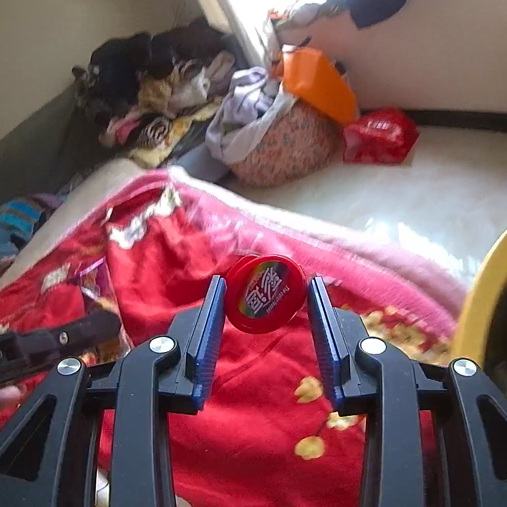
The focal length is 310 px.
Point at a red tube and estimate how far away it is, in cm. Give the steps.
Location: (266, 294)
Edges: (265, 255), (266, 333)
Span in pixels = √((266 − 265)² + (333 − 255)²) = 78 px
True span ≈ 3.0 cm
Distance = focal length × true span ÷ span in pixels = 310 × 3.0 ÷ 78 = 11.9 cm
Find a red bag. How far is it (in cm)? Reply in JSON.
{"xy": [379, 134], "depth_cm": 127.5}
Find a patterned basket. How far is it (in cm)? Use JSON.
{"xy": [284, 140], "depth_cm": 138.4}
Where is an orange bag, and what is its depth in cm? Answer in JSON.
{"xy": [320, 83], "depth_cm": 132.5}
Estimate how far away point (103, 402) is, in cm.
6.2
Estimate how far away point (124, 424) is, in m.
0.049
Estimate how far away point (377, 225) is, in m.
1.026
